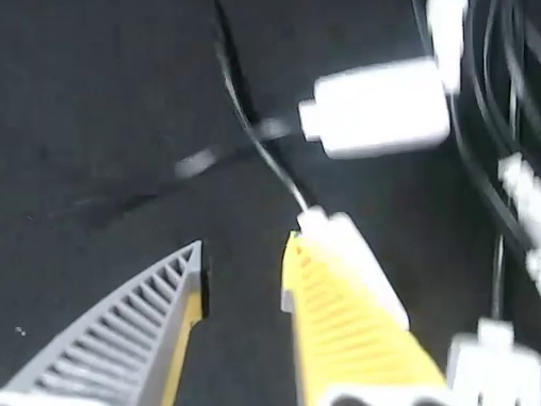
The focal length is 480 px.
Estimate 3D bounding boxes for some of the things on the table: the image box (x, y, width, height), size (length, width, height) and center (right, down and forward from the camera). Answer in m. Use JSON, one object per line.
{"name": "white plastic adapter", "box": [298, 58, 151, 101], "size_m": [0.054, 0.035, 0.021], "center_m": [0.039, -0.038, 0.196]}

